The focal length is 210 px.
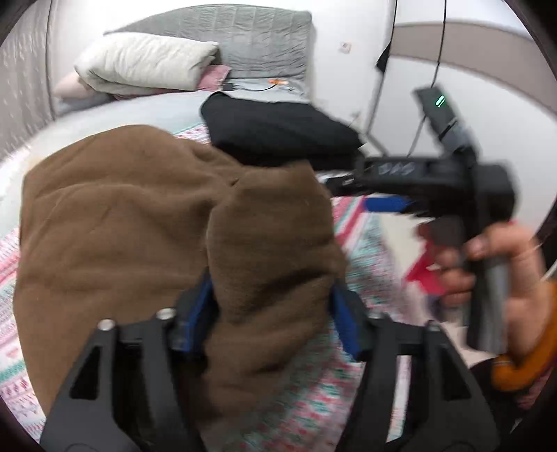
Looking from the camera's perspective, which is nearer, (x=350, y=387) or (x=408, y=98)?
(x=350, y=387)

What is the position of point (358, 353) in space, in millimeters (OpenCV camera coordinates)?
(32, 49, 64)

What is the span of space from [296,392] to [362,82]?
1912mm

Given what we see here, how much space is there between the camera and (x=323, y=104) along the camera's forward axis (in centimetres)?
149.7

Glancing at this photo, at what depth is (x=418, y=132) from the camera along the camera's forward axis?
1.081 meters

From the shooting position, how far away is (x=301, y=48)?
114.3 centimetres

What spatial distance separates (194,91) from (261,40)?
0.633 m

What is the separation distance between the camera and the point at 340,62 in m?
1.257

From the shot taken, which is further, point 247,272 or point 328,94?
point 328,94

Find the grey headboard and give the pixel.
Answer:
(251, 31)

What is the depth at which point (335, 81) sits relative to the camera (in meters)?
1.365

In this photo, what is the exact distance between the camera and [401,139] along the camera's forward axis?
1.268 meters

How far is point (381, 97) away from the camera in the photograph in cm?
138.3

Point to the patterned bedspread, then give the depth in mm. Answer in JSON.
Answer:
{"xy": [362, 250], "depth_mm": 270}

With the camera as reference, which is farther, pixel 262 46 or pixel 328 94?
pixel 328 94

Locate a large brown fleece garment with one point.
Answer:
[115,222]

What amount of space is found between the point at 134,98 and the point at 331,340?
55.25 inches

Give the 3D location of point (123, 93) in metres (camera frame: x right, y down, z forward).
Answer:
(-0.854, -0.737, 0.821)

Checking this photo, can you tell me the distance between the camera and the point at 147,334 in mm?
61

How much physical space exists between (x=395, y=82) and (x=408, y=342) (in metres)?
1.822
